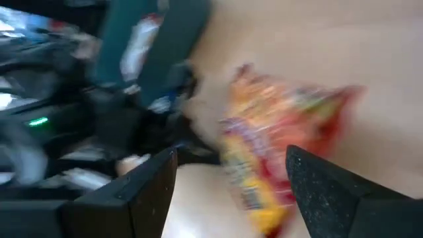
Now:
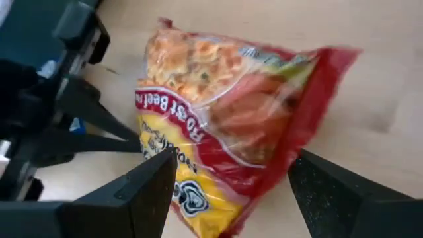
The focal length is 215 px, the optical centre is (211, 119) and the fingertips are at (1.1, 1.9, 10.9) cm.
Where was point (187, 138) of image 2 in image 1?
[253, 154]
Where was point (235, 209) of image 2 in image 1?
[281, 209]
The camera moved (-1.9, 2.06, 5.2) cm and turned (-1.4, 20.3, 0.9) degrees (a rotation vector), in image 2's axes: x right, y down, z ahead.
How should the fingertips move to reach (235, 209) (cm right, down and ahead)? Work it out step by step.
In image 1: (281, 209)
Lens distortion: small
With the camera's turn undone = (281, 209) rotated by (1.4, -20.3, -0.9) degrees = (203, 198)
Disparity in x = 203 - 235 = -32 px
Pixels from centre = 203 - 211 = -8 px
Depth = (focal length * move right - pixels from centre * move ahead) / disparity = (215 * (-1.9) - (-8) * 5.2) / (-32) = (-408.5 - (-41.6)) / (-32) = -366.9 / (-32) = 11.5 cm
Right of the camera = (x - centre x) * depth / focal length = (235 - 211) * 11.5 / 215 = 1.3 cm
Down from the camera = (y - centre y) * depth / focal length = (209 - 119) * 11.5 / 215 = 4.8 cm
From the fingertips = (right, down, depth) - fingertips = (1.3, 4.8, 11.5) - (1.1, 1.9, 10.9) = (0.2, 2.9, 0.6) cm
Would the fingertips close on that exact spot? no
